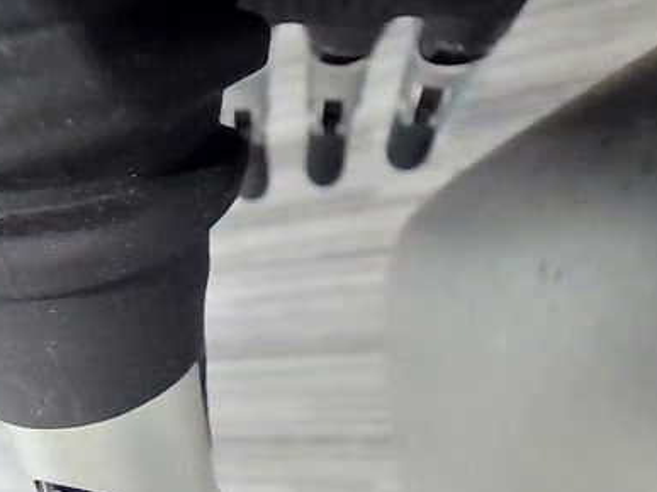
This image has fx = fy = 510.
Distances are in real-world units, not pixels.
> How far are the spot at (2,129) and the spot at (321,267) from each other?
56.9 centimeters
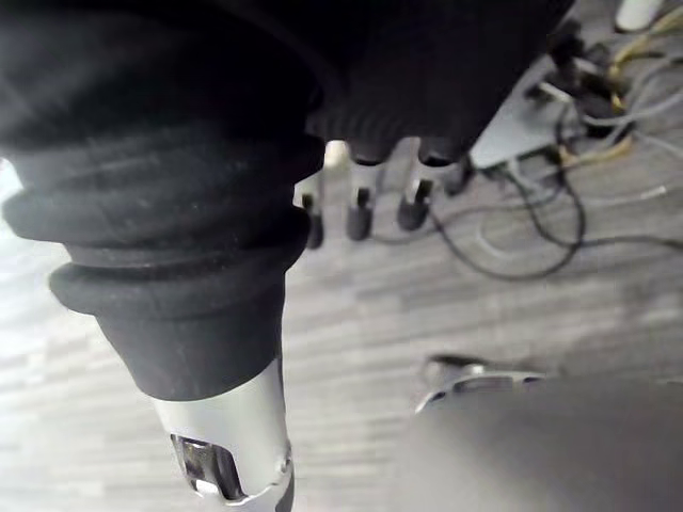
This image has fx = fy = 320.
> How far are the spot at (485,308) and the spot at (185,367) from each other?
61.6 centimeters
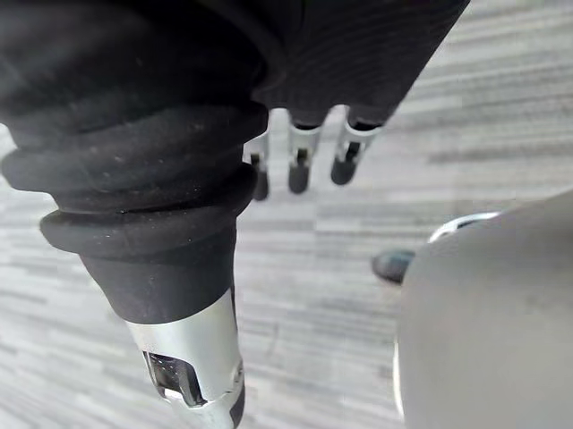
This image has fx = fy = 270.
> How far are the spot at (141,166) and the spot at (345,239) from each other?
58.7 centimeters
